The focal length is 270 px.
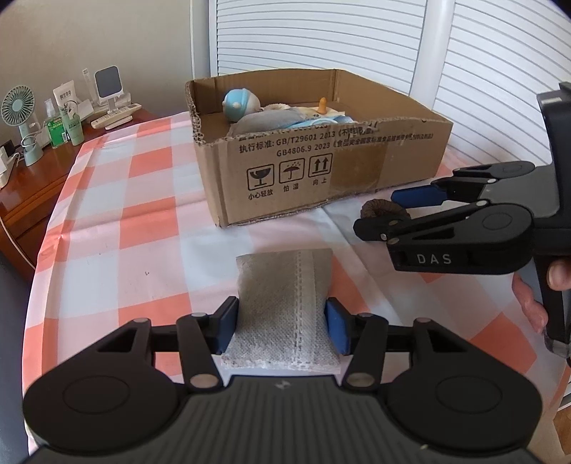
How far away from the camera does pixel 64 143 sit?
46.5cm

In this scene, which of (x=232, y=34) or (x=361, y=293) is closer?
(x=361, y=293)

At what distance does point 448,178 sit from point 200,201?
0.717ft

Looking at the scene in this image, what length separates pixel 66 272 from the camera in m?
0.169

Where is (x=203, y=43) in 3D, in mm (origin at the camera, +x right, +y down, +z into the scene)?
(-287, -712, 741)

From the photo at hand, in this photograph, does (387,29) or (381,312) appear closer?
(381,312)

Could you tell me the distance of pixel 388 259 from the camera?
197 millimetres

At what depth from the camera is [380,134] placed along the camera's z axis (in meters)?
0.197

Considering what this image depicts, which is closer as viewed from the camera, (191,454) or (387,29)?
(191,454)

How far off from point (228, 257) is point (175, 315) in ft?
0.193

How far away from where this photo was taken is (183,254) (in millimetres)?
194

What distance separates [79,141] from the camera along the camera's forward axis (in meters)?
0.454

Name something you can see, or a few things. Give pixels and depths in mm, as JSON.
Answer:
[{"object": "grey pouch", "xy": [282, 307], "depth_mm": 143}]

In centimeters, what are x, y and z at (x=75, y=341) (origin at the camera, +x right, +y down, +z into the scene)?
(-14.5, 7.1, 13.4)

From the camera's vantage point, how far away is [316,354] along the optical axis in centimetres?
13.1

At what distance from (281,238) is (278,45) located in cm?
64.9

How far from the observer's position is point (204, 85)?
1.065ft

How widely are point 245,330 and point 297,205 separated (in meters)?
0.119
